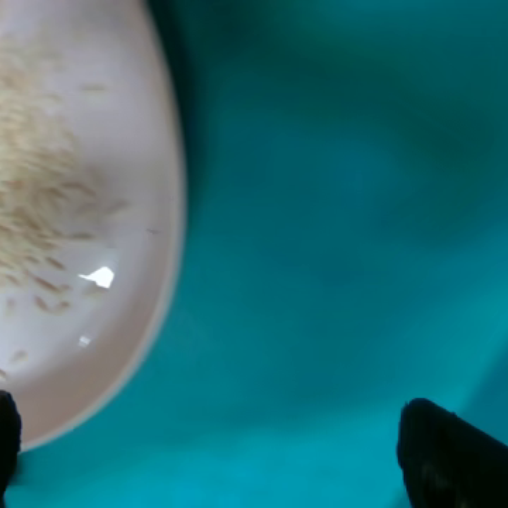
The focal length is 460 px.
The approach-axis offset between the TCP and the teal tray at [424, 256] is 42 millimeters.
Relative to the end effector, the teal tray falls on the right.
